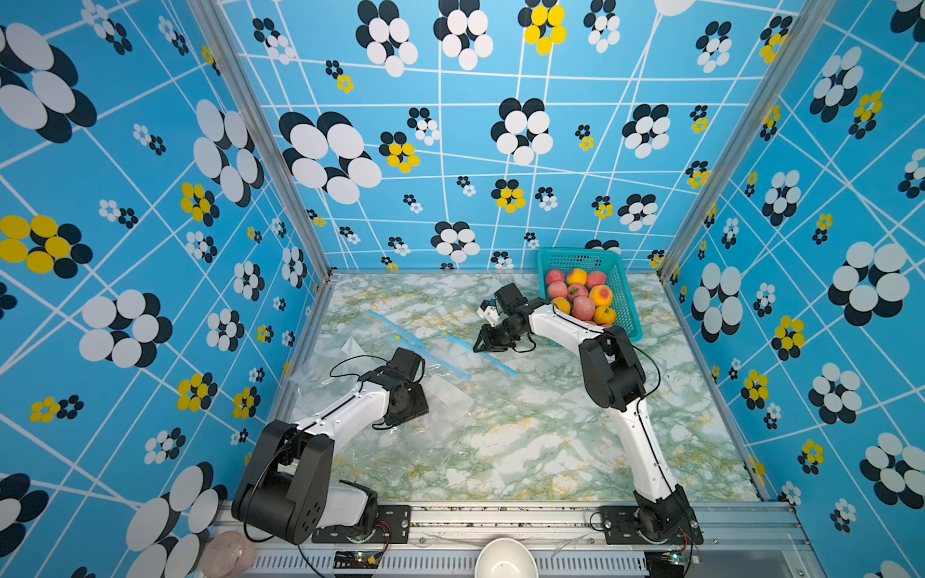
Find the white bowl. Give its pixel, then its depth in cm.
(503, 557), 69.1 cm
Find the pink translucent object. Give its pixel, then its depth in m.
(227, 554), 0.713 m
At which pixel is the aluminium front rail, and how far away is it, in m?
(447, 540), 0.737 m
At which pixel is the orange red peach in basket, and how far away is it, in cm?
(601, 295), 107.8 cm
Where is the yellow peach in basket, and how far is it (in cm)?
(578, 276), 113.9 cm
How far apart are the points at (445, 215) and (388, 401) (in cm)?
65.7
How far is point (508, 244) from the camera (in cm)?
118.9
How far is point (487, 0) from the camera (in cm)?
71.7
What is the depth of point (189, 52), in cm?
68.1
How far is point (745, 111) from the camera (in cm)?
85.6
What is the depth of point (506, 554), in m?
0.691
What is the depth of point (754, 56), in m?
0.773
